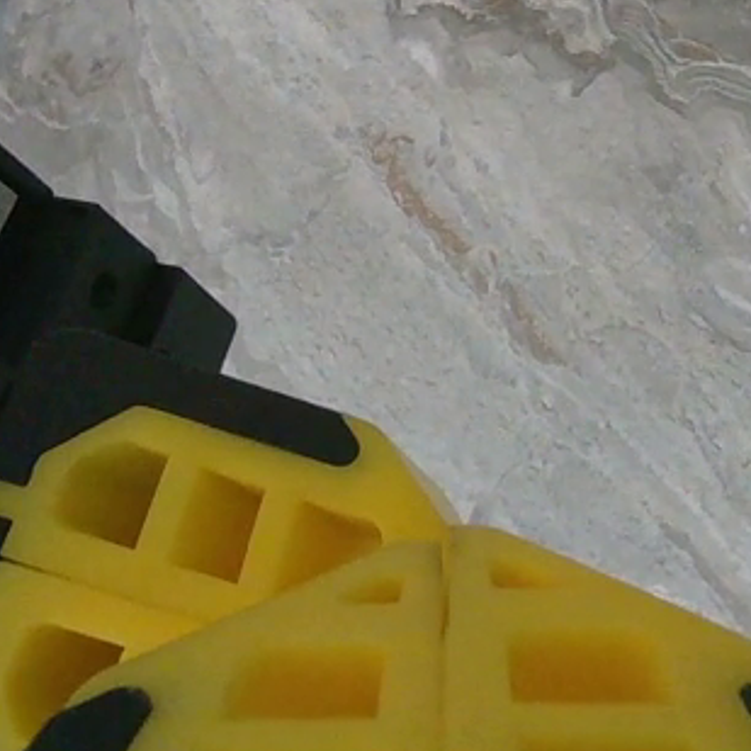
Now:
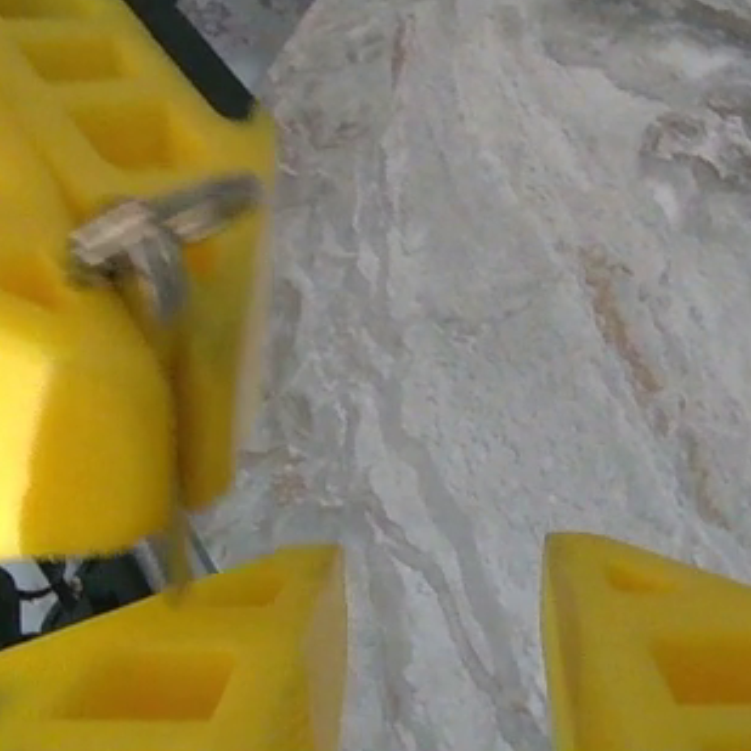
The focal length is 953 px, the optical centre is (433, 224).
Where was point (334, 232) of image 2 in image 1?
[124, 178]
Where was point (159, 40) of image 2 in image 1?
moved
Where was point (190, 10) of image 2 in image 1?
out of view
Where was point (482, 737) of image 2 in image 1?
hidden
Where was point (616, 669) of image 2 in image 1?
on the gripper
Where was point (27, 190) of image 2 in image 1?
out of view
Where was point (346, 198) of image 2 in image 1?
[124, 139]
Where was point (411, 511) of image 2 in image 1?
hidden
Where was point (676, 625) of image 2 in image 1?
on the gripper
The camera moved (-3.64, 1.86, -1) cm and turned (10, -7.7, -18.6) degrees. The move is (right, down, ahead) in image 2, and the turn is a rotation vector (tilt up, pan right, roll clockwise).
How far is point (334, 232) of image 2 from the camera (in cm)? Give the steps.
Match in image 1: (124, 178)
Lens distortion: small
Without the rotation = (124, 178) rotated by (-10, 7.7, 18.6) degrees = (262, 268)
Parallax in x = 262 - 334 = -72 px
Pixels from centre = 262 - 433 = -171 px
Depth = (focal length × move right - pixels from centre × move ahead) / parallax = (953 × (-3.64) - (-171) × (-1)) / (-72) = (-3468.92 - 171) / (-72) = -3639.92 / (-72) = 50.6 cm
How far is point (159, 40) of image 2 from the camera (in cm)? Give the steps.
Match in image 1: it moved, so can't triangulate
Depth ≈ 10.1 cm
